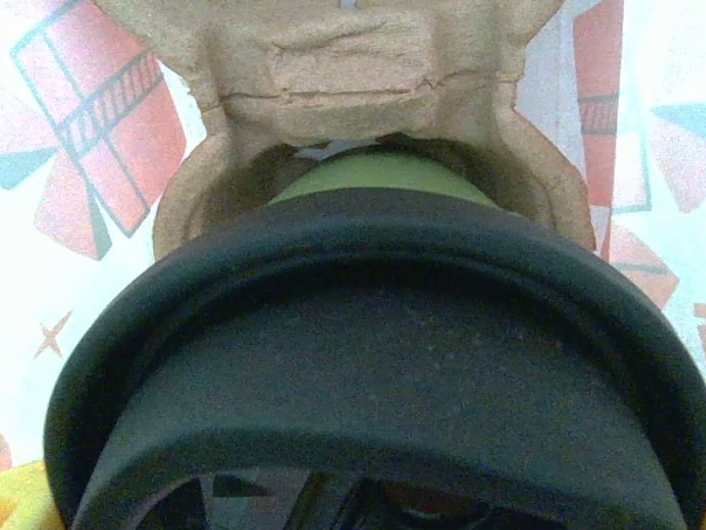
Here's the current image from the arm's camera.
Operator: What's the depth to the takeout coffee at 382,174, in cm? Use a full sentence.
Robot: Relative to the camera, the takeout coffee at 382,174 sits at a depth of 11 cm.
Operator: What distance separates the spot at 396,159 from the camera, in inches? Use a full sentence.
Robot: The camera sees the spot at 396,159 at a depth of 5 in.
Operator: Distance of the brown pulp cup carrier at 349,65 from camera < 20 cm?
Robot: yes
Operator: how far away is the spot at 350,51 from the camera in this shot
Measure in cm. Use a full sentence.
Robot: The spot at 350,51 is at a depth of 11 cm.
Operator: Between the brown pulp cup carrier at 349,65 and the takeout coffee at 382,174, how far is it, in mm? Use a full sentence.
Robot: distance from the takeout coffee at 382,174 to the brown pulp cup carrier at 349,65 is roughly 23 mm
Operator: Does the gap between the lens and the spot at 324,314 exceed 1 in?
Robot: yes
